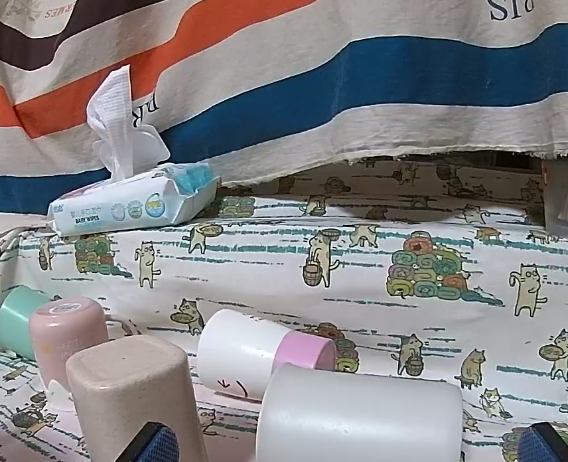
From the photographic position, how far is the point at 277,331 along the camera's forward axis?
1.106 feet

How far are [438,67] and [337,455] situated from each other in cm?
32.2

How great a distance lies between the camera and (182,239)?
1.409 ft

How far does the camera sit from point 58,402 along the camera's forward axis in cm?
32.5

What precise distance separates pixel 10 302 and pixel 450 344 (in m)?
0.542

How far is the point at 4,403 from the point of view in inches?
12.71

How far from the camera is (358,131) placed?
0.347 m

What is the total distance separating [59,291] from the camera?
508 millimetres

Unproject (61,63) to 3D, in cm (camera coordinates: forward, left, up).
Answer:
(47.4, 31.3, 24.4)

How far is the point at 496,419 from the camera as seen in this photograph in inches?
11.88

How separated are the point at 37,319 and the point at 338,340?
0.297 m

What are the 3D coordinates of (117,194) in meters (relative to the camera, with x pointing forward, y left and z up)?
(0.447, 0.193, 0.048)

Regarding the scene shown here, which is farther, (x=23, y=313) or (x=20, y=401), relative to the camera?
(x=23, y=313)

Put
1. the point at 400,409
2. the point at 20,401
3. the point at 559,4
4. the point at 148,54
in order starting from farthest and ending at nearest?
the point at 148,54 → the point at 20,401 → the point at 559,4 → the point at 400,409

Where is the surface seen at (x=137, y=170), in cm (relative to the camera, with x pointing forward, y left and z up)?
(50.6, 19.2, 8.4)

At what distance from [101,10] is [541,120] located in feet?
1.766

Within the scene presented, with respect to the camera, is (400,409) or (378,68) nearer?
(400,409)

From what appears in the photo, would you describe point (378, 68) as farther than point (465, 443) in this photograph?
Yes

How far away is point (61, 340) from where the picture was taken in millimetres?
321

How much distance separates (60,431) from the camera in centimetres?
29.0

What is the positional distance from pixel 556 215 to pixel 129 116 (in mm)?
477

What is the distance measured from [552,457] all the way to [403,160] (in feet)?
1.549

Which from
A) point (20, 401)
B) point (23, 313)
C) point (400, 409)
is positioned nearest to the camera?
point (400, 409)
